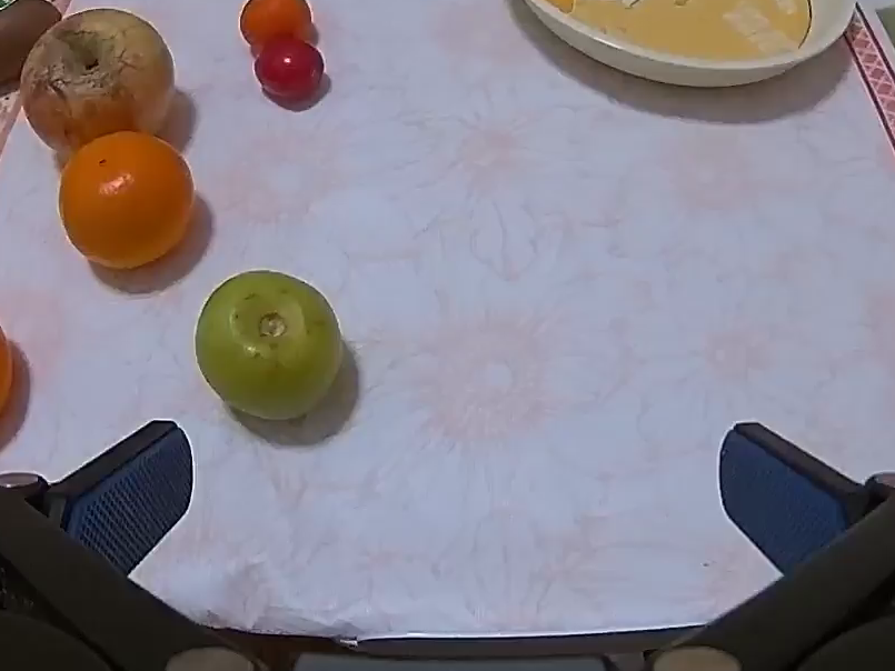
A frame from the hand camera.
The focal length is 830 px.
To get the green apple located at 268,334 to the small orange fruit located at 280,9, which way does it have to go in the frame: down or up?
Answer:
up
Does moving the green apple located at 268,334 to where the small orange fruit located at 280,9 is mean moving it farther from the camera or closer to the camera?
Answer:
farther
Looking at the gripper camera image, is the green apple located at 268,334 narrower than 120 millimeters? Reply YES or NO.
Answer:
YES
